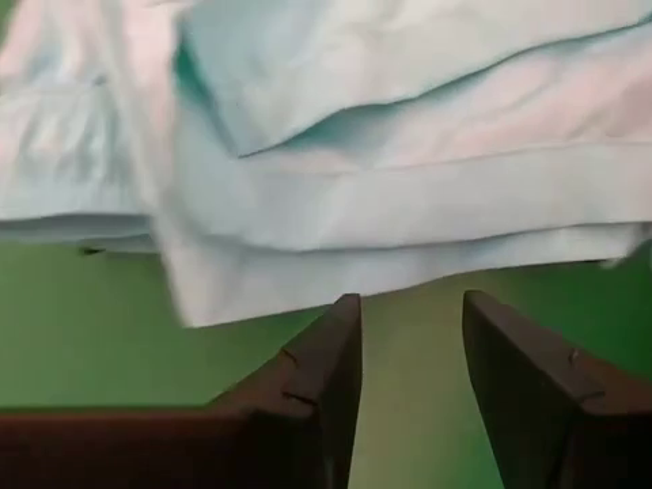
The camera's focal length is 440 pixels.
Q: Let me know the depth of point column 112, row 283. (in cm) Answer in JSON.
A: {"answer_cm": 22.5}
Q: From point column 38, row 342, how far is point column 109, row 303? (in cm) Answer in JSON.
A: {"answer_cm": 3.5}
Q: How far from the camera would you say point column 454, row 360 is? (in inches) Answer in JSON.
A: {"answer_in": 9.2}
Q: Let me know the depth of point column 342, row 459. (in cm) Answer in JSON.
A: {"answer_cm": 8.2}
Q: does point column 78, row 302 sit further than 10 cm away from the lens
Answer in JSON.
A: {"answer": true}
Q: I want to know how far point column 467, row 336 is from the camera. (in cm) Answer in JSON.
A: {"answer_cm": 9.7}
